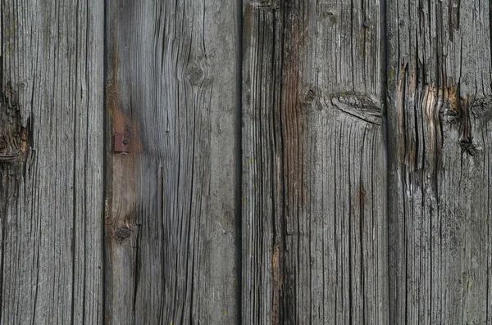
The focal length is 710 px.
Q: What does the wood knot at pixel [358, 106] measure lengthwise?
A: around 5.4 cm
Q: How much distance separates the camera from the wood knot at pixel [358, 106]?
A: 72.8 cm, roughly.
